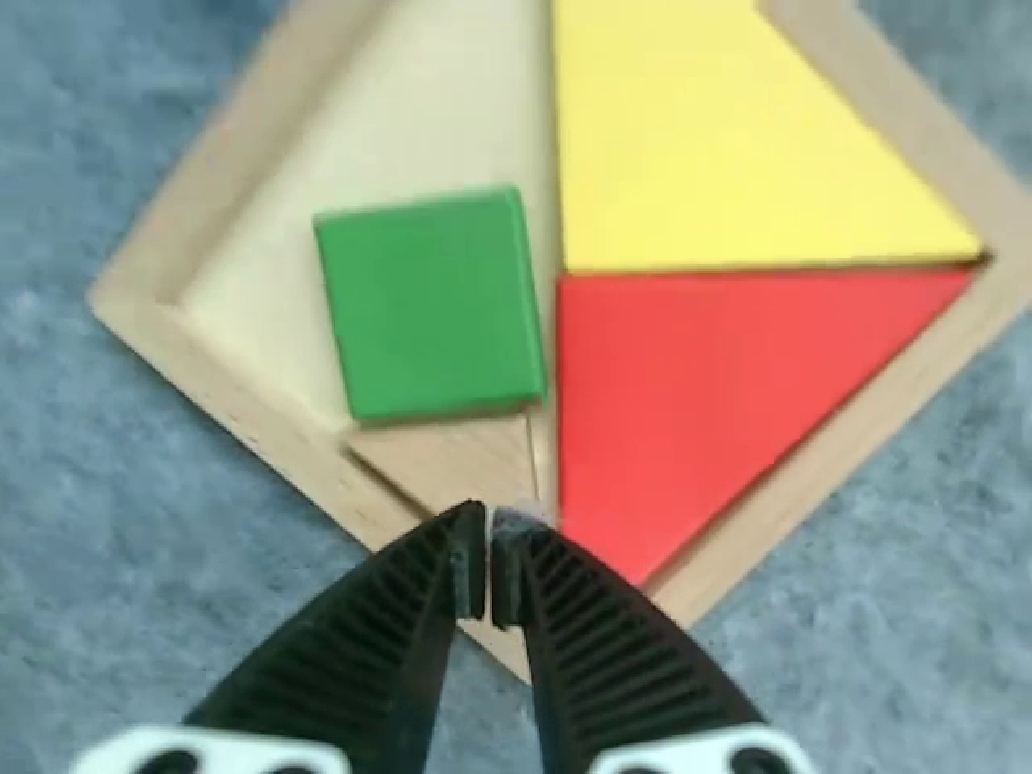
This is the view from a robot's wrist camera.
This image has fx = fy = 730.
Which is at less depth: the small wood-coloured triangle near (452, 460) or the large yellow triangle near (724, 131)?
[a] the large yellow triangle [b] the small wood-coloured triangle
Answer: [a]
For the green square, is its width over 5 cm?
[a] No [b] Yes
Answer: [a]
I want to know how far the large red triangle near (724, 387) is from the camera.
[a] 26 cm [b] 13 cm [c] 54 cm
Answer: [b]
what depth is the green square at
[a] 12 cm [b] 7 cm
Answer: [a]
